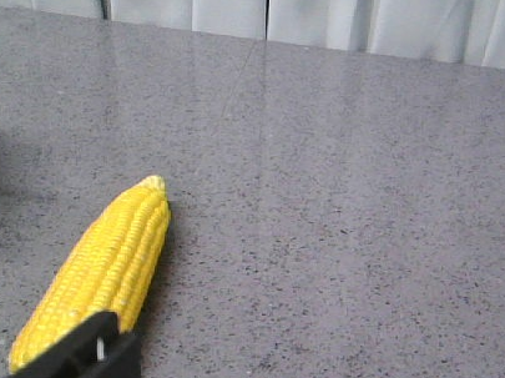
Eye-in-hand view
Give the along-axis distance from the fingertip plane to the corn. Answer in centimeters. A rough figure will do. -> Approximately 19 cm.
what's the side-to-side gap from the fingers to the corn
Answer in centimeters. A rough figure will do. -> Probably 12 cm left.
